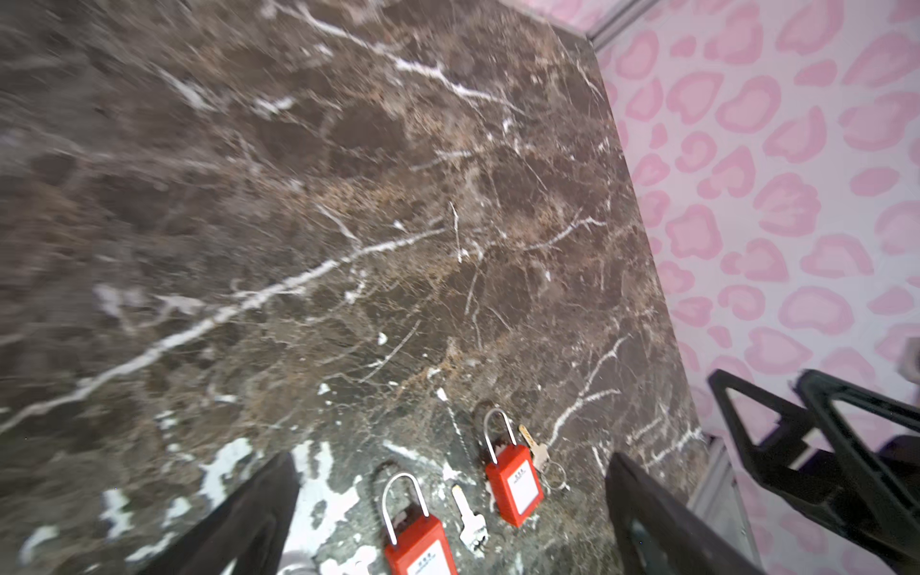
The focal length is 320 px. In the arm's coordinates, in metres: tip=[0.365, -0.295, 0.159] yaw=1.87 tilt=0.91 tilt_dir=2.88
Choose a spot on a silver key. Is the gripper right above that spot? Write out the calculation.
Silver key: pixel (474, 535)
Going straight down, the gripper lands at: (315, 423)
Offset right in the image: about 0.135 m
Offset up in the image: about -0.090 m
Image right, in the arm's axes = (cos(yaw), sin(yaw)) = (cos(1.87), sin(1.87)) = (-0.295, 0.956)
Image up, in the arm's axes = (-sin(yaw), cos(yaw)) = (-0.956, -0.295)
Move = offset right * image right + offset up * image up = 0.135 * (-0.295, 0.956) + (-0.090) * (-0.956, -0.295) = (0.046, 0.156) m
New position = tip + move = (0.365, -0.295) + (0.046, 0.156) = (0.411, -0.139) m
Distance to move = sqrt(0.046^2 + 0.156^2) = 0.163 m
Lined up (within 0.02 m)? 0.163 >= 0.02, so no
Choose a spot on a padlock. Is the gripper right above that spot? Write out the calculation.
Padlock: pixel (515, 488)
Going straight down, the gripper lands at: (315, 423)
Offset right in the image: about 0.163 m
Offset up in the image: about -0.056 m
Image right, in the arm's axes = (cos(yaw), sin(yaw)) = (cos(1.87), sin(1.87)) = (-0.295, 0.956)
Image up, in the arm's axes = (-sin(yaw), cos(yaw)) = (-0.956, -0.295)
Move = offset right * image right + offset up * image up = 0.163 * (-0.295, 0.956) + (-0.056) * (-0.956, -0.295) = (0.005, 0.172) m
New position = tip + move = (0.365, -0.295) + (0.005, 0.172) = (0.370, -0.123) m
Distance to move = sqrt(0.005^2 + 0.172^2) = 0.172 m
Lined up (within 0.02 m)? 0.172 >= 0.02, so no
